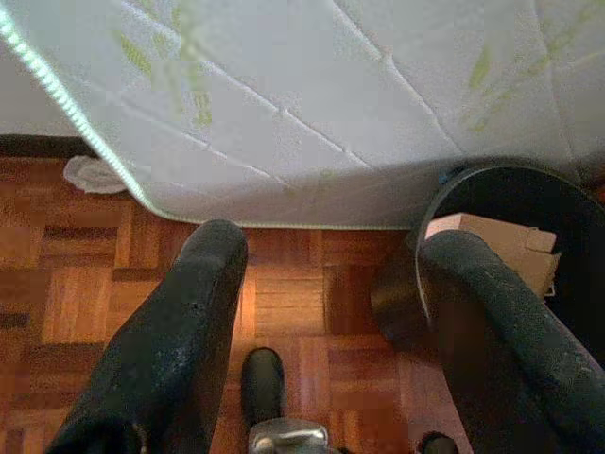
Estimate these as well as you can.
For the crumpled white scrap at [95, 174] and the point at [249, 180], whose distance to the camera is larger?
The crumpled white scrap at [95, 174].
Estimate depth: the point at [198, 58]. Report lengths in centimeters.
Roughly 28.9cm.
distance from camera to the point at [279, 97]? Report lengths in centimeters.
Roughly 33.9cm.
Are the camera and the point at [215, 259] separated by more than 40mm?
Yep.
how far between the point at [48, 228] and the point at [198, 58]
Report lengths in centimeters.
Roughly 56.5cm.
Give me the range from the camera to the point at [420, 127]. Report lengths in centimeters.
Roughly 39.0cm.
